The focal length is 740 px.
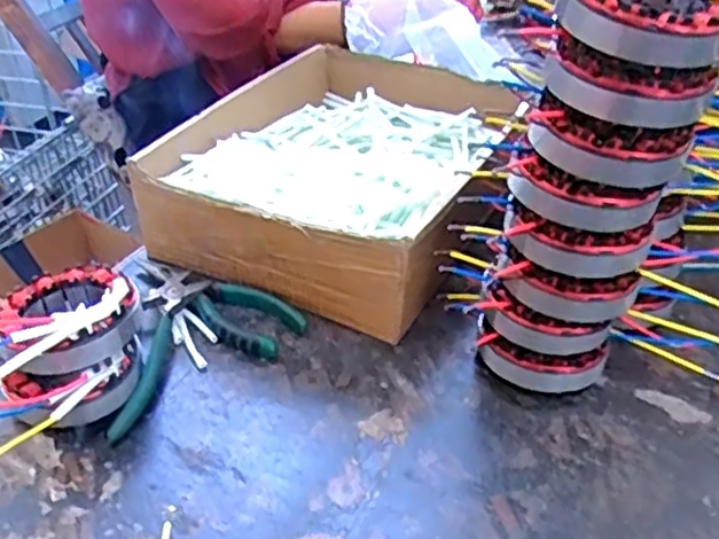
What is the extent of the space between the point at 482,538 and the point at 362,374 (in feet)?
0.472

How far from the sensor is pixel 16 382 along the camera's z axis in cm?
44.9

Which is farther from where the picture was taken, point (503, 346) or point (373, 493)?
point (503, 346)

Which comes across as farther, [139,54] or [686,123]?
[139,54]

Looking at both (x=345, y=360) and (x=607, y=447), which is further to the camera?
(x=345, y=360)

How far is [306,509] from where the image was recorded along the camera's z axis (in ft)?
1.370

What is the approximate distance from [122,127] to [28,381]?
0.725 meters

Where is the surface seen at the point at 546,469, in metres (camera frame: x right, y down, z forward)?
(0.112, 0.120, 0.447)

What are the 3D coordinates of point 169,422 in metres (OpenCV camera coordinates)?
(-0.122, 0.098, 0.470)

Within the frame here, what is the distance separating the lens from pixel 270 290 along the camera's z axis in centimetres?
56.2

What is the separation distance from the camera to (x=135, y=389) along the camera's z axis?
1.559 feet

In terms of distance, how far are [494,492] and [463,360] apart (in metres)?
0.113

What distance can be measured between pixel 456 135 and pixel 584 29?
1.173 ft

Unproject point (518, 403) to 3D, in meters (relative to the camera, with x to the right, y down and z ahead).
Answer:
(0.107, 0.090, 0.498)

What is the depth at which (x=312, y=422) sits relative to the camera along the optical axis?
0.474m

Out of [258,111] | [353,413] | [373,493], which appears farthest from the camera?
[258,111]

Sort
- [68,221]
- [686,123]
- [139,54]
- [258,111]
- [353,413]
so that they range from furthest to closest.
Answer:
[68,221] > [139,54] > [258,111] > [353,413] > [686,123]

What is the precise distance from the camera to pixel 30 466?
0.441m

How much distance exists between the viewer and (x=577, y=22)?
1.241 ft

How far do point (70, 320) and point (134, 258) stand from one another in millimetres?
169

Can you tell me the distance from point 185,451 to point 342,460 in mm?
96

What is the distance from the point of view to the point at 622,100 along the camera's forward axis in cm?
37.7

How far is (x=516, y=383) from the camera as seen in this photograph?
0.498 m
